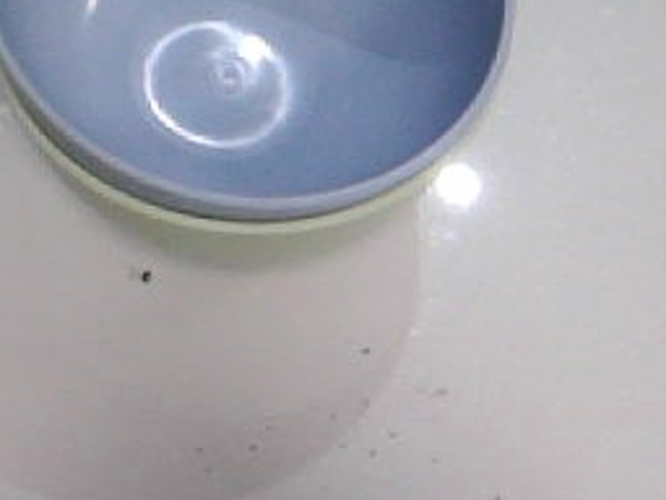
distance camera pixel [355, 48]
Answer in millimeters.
371
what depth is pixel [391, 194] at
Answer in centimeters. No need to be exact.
31
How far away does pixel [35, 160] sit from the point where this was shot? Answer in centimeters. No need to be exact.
37
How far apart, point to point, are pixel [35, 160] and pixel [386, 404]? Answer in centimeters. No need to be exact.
12
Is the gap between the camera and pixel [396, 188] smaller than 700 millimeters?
Yes.
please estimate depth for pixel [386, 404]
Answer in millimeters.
348
